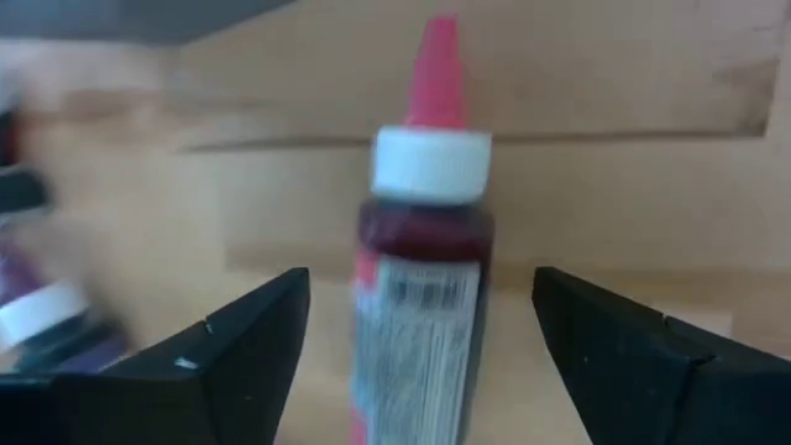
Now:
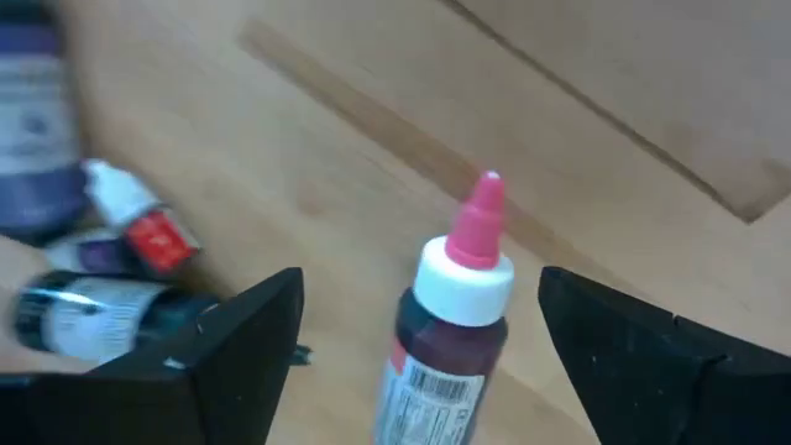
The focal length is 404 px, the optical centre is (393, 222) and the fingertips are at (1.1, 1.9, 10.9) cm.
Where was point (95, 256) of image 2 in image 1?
out of view
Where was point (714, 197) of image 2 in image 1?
[698, 136]
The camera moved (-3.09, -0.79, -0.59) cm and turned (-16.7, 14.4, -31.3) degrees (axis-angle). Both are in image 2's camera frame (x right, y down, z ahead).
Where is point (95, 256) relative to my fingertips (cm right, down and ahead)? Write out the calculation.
Same point in image 1: out of view, so can't triangulate
Estimated depth ≈ 15.8 cm
Right of the camera ≈ -11.8 cm
Down from the camera ≈ 1.4 cm
Offset = (right, down, depth) − fingertips = (-11.8, 1.4, 15.8) − (1.1, 1.9, 10.9) = (-12.9, -0.5, 4.9) cm
Would closing now pinch that exact spot? no
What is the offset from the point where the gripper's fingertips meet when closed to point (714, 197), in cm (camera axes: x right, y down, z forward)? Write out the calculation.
Same point in image 1: (698, 136)
Lens distortion: small
Without the rotation = (698, 136) rotated by (16.7, -14.4, 31.3) degrees = (603, 166)
Parallax in x = 603 − 714 = -111 px
Pixels from centre = 603 − 393 = 210 px
Depth = (focal length × move right − pixels from centre × move ahead) ÷ parallax = (404 × (-3.09) − 210 × (-0.59)) ÷ (-111) = (-1248.36 − (-123.9)) ÷ (-111) = -1124.46 ÷ (-111) = 10.1 cm
Right of the camera = (x − centre x) × depth ÷ focal length = (714 − 393) × 10.1 ÷ 404 = 8.0 cm
Down from the camera = (y − centre y) × depth ÷ focal length = (197 − 222) × 10.1 ÷ 404 = -0.6 cm
Offset = (right, down, depth) − fingertips = (8.0, -0.6, 10.1) − (1.1, 1.9, 10.9) = (6.9, -2.5, -0.8) cm
Would closing now pinch that exact spot? no
